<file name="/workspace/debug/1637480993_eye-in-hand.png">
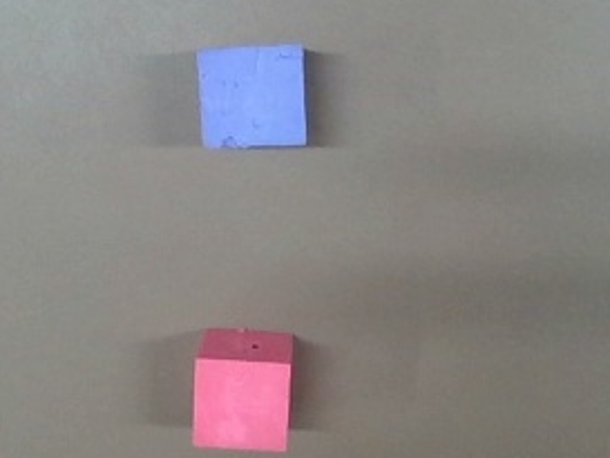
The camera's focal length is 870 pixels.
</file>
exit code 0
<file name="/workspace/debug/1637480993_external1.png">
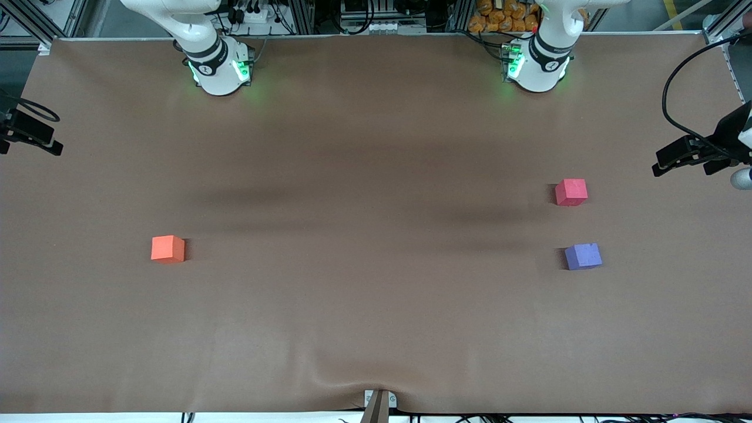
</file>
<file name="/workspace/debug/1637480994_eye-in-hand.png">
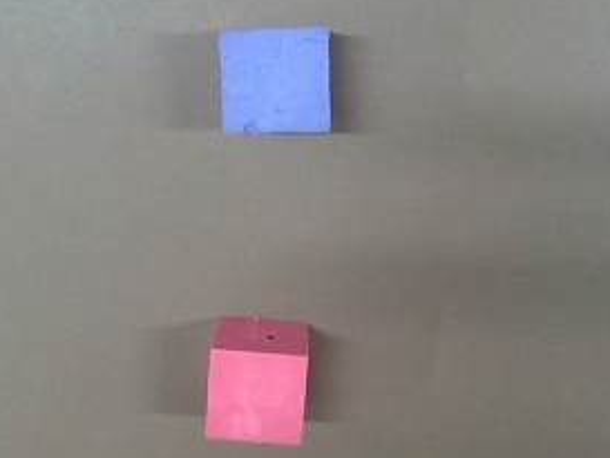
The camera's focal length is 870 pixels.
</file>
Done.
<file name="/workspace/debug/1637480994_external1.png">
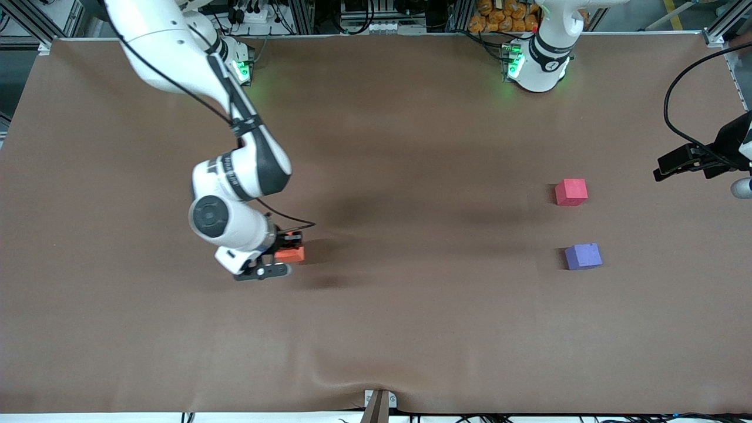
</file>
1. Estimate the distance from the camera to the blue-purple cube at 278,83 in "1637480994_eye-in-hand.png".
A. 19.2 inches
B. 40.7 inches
A
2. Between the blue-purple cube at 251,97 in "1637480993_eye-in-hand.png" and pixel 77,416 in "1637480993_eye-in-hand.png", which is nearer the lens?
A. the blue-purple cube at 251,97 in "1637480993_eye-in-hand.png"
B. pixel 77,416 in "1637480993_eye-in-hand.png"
A
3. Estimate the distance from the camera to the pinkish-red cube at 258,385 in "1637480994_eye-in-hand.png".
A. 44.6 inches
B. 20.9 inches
B
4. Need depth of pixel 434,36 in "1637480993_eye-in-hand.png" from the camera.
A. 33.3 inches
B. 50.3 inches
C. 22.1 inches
C
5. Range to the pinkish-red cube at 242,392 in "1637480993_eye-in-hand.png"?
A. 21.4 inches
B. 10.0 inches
A
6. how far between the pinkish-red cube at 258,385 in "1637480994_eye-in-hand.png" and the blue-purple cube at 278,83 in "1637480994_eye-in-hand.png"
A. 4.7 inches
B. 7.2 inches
B
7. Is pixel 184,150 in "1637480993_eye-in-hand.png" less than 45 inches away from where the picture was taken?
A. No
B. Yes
B
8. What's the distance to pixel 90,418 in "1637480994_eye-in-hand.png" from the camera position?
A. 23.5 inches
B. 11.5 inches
A
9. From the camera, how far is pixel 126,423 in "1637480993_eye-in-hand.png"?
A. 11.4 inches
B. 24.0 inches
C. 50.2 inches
B
